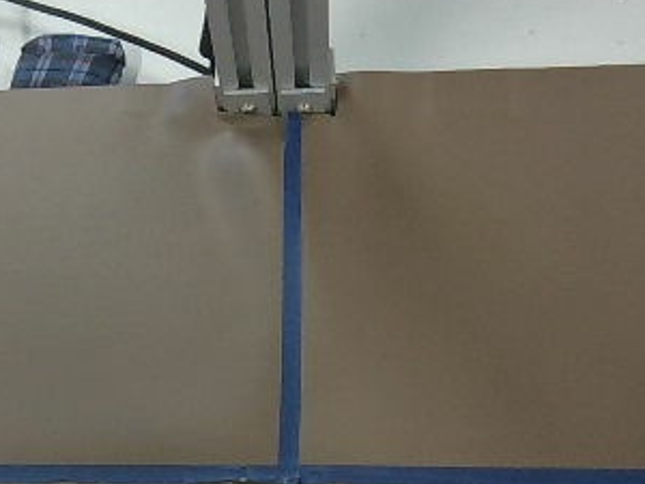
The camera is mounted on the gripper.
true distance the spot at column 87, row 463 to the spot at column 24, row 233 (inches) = 5.6
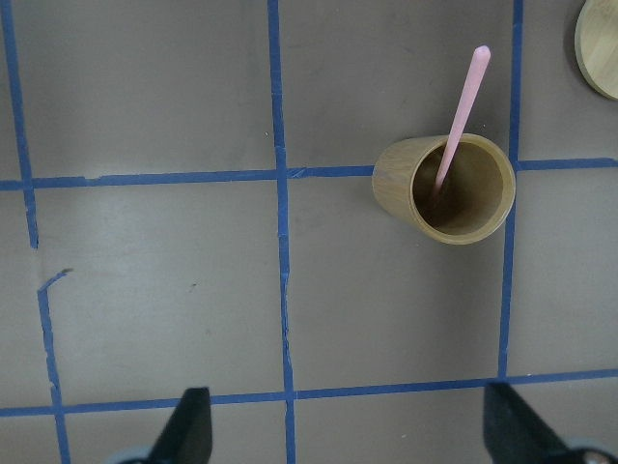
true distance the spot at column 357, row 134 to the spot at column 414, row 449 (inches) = 14.2
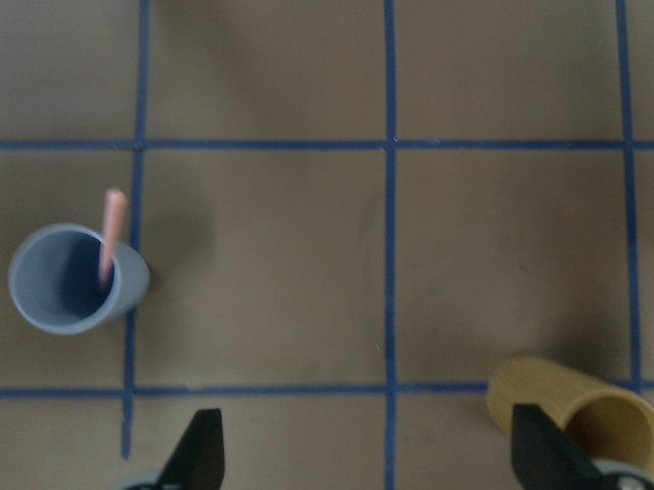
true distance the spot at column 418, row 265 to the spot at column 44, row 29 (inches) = 16.6
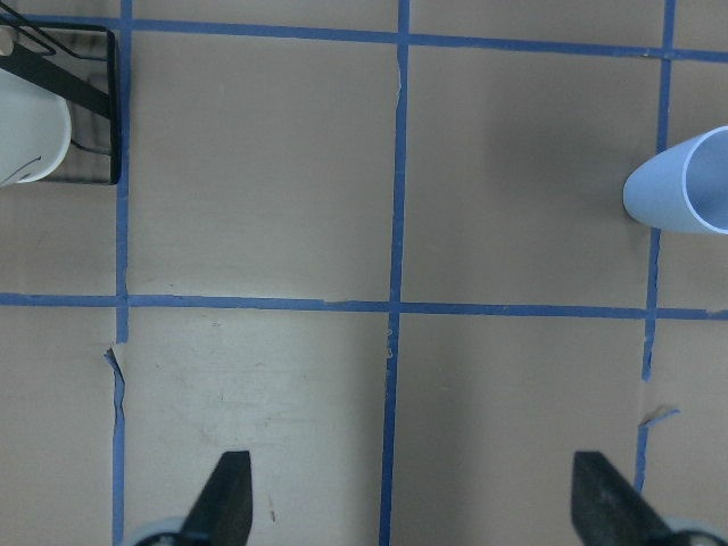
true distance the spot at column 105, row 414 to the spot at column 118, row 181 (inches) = 8.2
